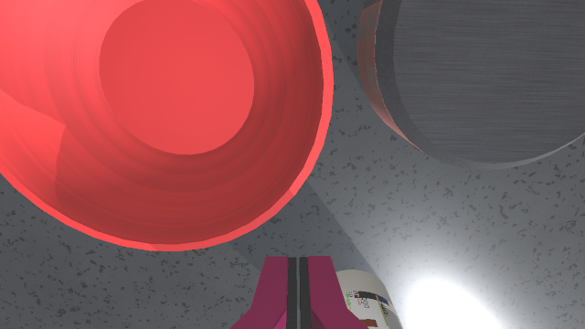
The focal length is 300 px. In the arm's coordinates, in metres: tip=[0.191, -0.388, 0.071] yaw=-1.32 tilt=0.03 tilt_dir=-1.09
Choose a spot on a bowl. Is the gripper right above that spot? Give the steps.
Bowl: pixel (163, 113)
Going straight down, the gripper lands at: (294, 198)
Offset right in the picture ~ -0.052 m
Offset up in the picture ~ 0.042 m
Picture right, in the arm's axes = (cos(yaw), sin(yaw)) = (cos(-1.32), sin(-1.32)) = (0.248, -0.969)
Picture up, in the arm's axes = (-sin(yaw), cos(yaw)) = (0.969, 0.248)
Move = offset right * picture right + offset up * picture up = -0.052 * (0.248, -0.969) + 0.042 * (0.969, 0.248) = (0.028, 0.061) m
Target = tip + move = (0.191, -0.388) + (0.028, 0.061) = (0.219, -0.327) m
Length of the move = sqrt(0.028**2 + 0.061**2) = 0.067 m
Lined up (within 0.02 m)? 0.067 >= 0.02, so no
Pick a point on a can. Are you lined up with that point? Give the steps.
Can: pixel (476, 76)
Going straight down, the gripper lands at: (294, 198)
Offset right in the picture ~ 0.054 m
Offset up in the picture ~ 0.057 m
Picture right, in the arm's axes = (cos(yaw), sin(yaw)) = (cos(-1.32), sin(-1.32)) = (0.248, -0.969)
Picture up, in the arm's axes = (-sin(yaw), cos(yaw)) = (0.969, 0.248)
Move = offset right * picture right + offset up * picture up = 0.054 * (0.248, -0.969) + 0.057 * (0.969, 0.248) = (0.069, -0.038) m
Target = tip + move = (0.191, -0.388) + (0.069, -0.038) = (0.260, -0.426) m
Length of the move = sqrt(0.069**2 + (-0.038)**2) = 0.079 m
Lined up (within 0.02 m)? 0.079 >= 0.02, so no
